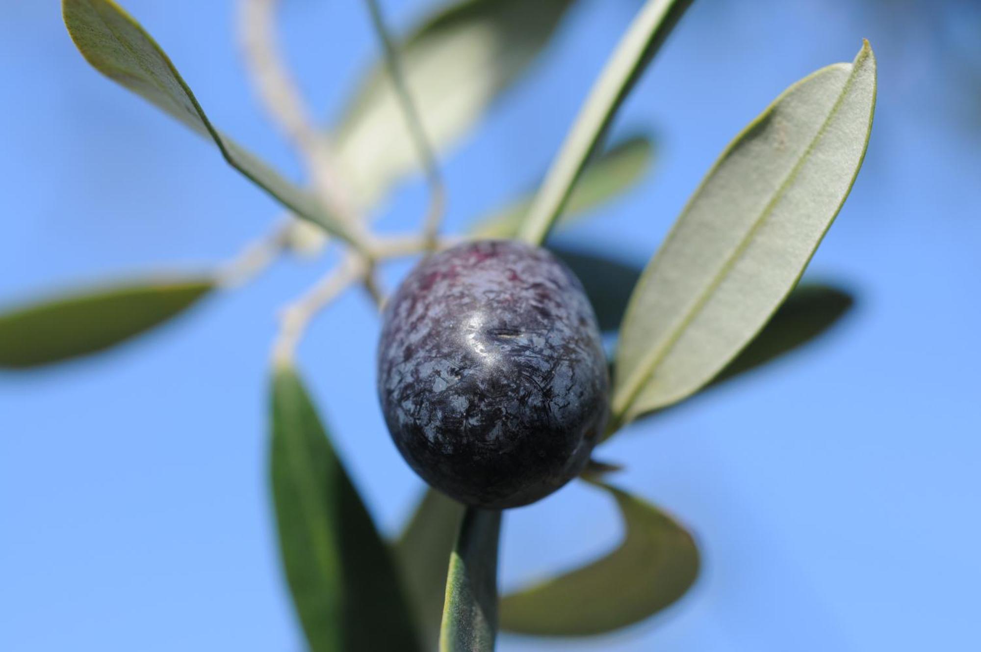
(1) how far the dark purple olive at (493, 372) from the narrow lance-shaped leaf at (744, 237)
Solution: roughly 0.9 inches
(2) Estimate the camera's range to the narrow lance-shaped leaf at (744, 237).
Solution: roughly 4.4 inches
(3) Depth estimate for the dark purple olive at (493, 372), please.
Solution: roughly 4.2 inches
(4) I want the one farther from the camera, pixel (54, 330) or pixel (851, 124).
Solution: pixel (54, 330)
